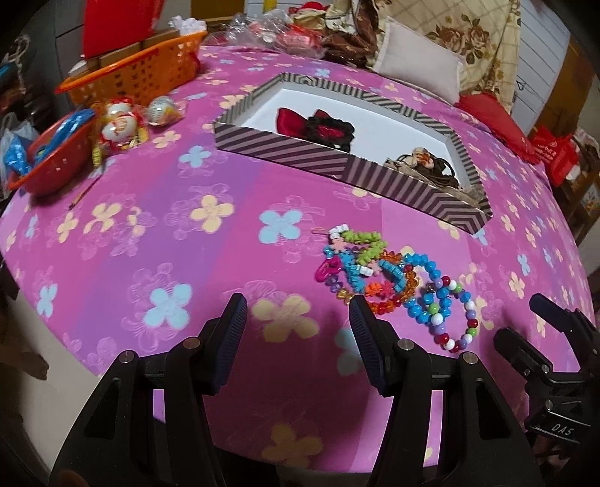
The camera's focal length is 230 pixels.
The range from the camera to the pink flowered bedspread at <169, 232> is 175mm.
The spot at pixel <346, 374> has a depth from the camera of 134mm.
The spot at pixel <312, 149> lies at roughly 205mm from the camera.
